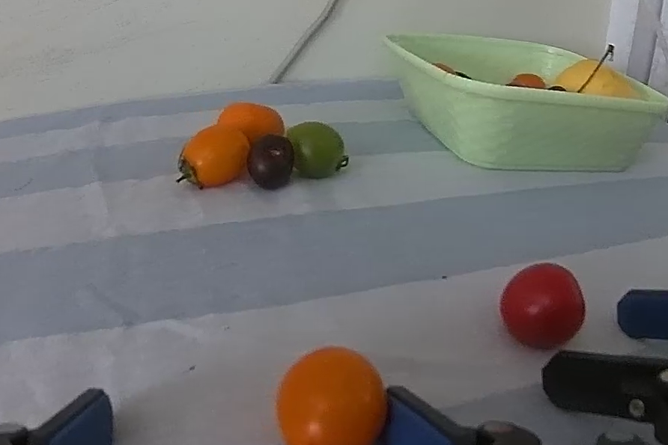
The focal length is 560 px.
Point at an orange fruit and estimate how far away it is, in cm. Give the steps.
Location: (329, 402)
Edge pixels: (284, 439), (385, 390)
Apparent span = sqrt((385 - 284)^2 + (439 - 390)^2) = 112 px
Real span: about 2.8 cm
Depth = focal length * real span / apparent span = 560 * 2.8 / 112 = 14.0 cm
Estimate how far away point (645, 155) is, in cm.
32.7
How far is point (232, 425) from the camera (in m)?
0.158
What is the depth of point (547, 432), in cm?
14.9
